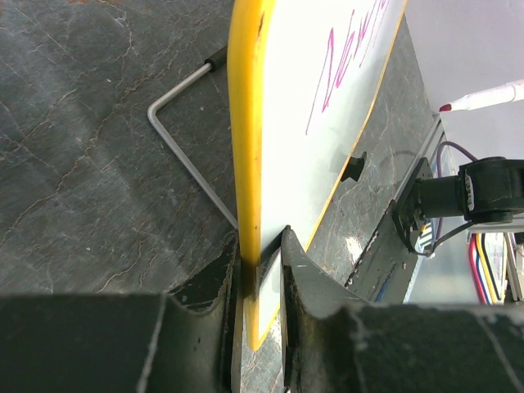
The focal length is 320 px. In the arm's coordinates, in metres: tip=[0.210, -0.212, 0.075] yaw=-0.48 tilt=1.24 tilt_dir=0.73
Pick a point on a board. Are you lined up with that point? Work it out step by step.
Board: at (308, 60)
Spot straight below the gripper: (181, 246)
Gap right in the picture ≈ -0.041 m, ignoring height (the point only appears right of the landing spot because of the viewpoint)
Gap up in the picture ≈ 0.043 m
Picture right, in the arm's axes = (cos(yaw), sin(yaw)) = (cos(-0.48), sin(-0.48)) = (0.887, -0.462)
Picture up, in the arm's axes = (-sin(yaw), cos(yaw)) = (0.462, 0.887)
Move = gap right × picture right + gap up × picture up = -0.041 × (0.887, -0.462) + 0.043 × (0.462, 0.887) = (-0.017, 0.057) m
Target = tip + move = (0.210, -0.212) + (-0.017, 0.057) = (0.193, -0.155) m
Length of the move = √((-0.017)² + 0.057²) = 0.059 m
Lined up (within 0.02 m)? 0.059 ≥ 0.02, so no
